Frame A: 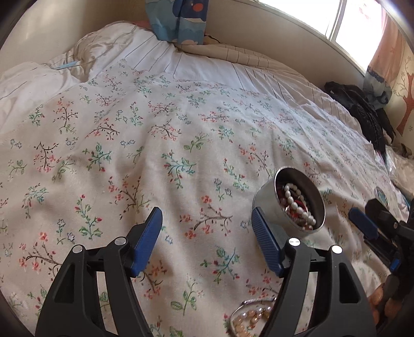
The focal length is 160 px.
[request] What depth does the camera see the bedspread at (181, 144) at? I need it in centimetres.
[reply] 23
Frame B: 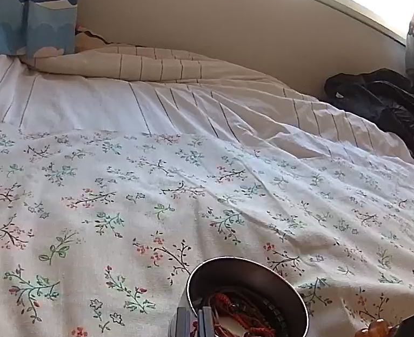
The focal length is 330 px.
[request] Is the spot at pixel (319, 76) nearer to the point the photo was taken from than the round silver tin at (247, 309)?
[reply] no
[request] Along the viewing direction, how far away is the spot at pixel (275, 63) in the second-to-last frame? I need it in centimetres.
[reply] 67
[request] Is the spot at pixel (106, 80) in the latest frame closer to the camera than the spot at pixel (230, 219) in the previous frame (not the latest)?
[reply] no
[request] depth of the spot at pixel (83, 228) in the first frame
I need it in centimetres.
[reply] 13
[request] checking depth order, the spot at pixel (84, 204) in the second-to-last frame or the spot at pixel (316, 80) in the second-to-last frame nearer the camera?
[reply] spot at pixel (84, 204) in the second-to-last frame
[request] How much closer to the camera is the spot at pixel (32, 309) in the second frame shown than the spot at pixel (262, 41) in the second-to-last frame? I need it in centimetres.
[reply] 50
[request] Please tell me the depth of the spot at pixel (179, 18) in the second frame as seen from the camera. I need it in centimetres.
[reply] 103
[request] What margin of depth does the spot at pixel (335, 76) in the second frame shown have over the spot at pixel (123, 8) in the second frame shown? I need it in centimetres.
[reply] 24
